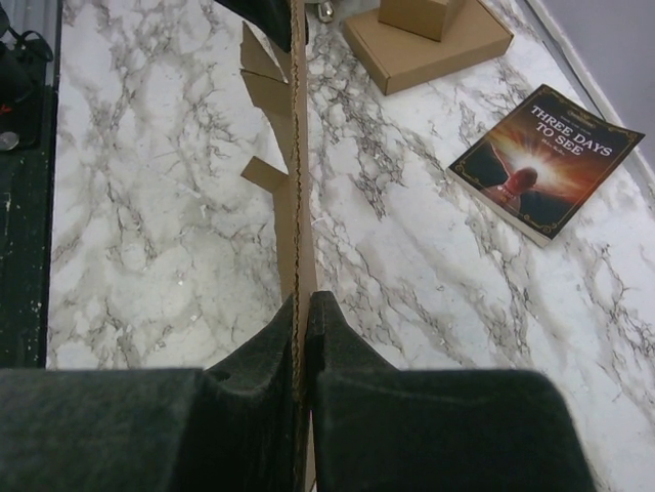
From this photo, how wide is the book (m)? Number only.
Answer:
0.143
From the camera, how far is the box at 424,17 (m)? Number only.
Answer:
0.529
Tell me the distance between the camera and the book. Report lengths in m. Number only.
Answer:
0.494
